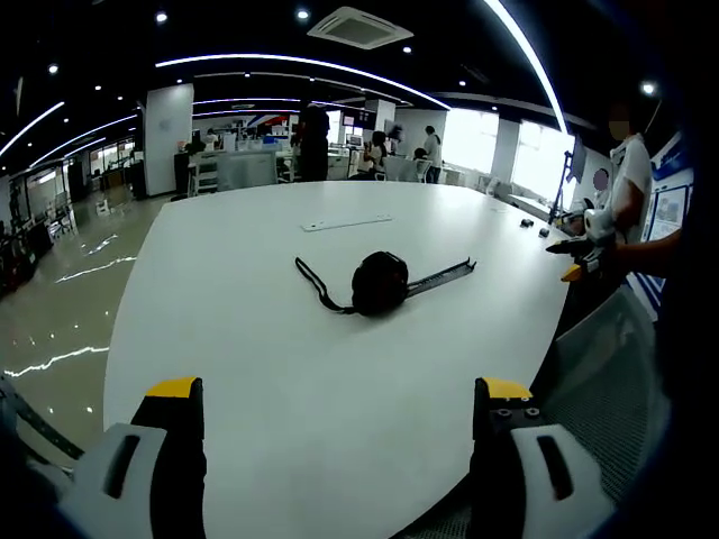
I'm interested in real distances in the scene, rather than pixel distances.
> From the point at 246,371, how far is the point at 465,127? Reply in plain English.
Approximately 262.8 in.
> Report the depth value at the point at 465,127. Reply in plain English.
185.6 in from the camera.
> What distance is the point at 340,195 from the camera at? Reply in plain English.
About 37.1 in from the camera.
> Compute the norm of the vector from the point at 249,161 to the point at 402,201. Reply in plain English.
Straight line: 45.4 in.
